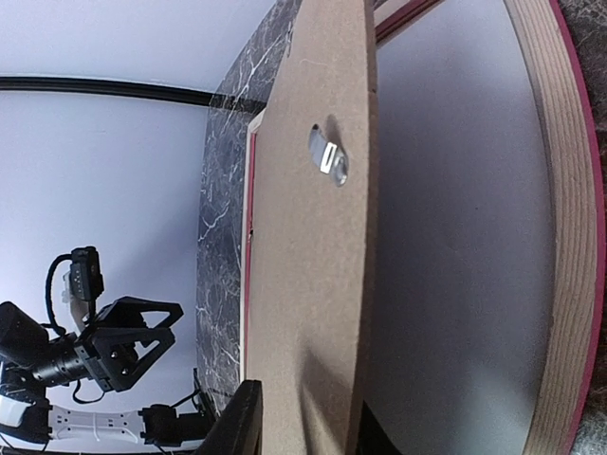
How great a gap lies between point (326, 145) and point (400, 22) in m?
0.15

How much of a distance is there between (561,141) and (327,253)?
3.92 inches

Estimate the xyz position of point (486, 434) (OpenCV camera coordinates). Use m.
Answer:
(0.084, 0.091, 0.106)

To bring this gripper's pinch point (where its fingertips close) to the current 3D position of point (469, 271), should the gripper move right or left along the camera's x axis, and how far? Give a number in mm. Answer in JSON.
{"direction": "right", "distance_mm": 77}

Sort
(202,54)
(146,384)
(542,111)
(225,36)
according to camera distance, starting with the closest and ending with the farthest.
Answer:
1. (542,111)
2. (225,36)
3. (202,54)
4. (146,384)

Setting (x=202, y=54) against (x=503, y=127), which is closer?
(x=503, y=127)

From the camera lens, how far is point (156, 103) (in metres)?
0.76

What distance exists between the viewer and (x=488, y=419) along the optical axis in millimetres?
107

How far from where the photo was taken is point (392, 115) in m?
0.18

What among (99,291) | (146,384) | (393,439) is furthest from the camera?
(146,384)

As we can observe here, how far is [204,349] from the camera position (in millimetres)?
654

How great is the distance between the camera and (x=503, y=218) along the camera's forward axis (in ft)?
0.38

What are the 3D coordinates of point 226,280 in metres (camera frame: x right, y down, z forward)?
(-0.107, 0.081, 0.494)

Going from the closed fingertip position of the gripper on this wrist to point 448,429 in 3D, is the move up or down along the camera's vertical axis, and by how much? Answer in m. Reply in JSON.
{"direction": "down", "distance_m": 0.047}

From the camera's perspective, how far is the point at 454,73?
136 mm

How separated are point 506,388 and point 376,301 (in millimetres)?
94

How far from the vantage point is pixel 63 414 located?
0.44 m

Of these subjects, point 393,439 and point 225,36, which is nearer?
point 393,439

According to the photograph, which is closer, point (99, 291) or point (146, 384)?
point (99, 291)

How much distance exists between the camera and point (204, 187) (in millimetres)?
717

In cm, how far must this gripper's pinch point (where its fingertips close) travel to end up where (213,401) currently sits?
59.3

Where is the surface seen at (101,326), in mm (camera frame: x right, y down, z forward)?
(-207, 105, 294)

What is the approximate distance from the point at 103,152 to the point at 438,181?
79.8cm

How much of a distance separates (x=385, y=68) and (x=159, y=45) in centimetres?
56.4

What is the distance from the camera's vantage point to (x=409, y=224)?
0.542 ft

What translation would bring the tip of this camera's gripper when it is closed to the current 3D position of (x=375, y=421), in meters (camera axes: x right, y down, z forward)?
(0.019, -0.006, -0.027)

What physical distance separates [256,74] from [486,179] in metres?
0.39
